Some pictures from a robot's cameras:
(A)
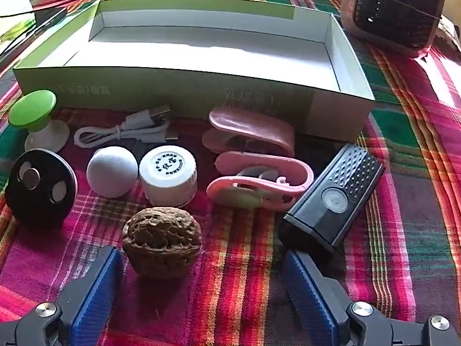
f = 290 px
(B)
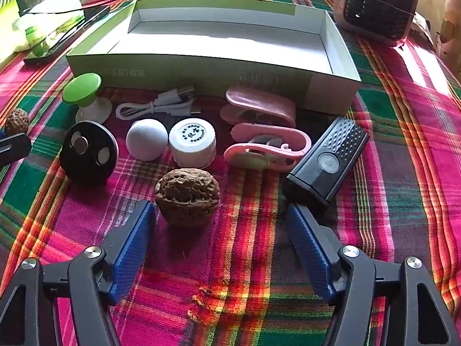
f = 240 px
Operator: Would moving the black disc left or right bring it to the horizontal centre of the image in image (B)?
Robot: right
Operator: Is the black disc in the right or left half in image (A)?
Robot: left
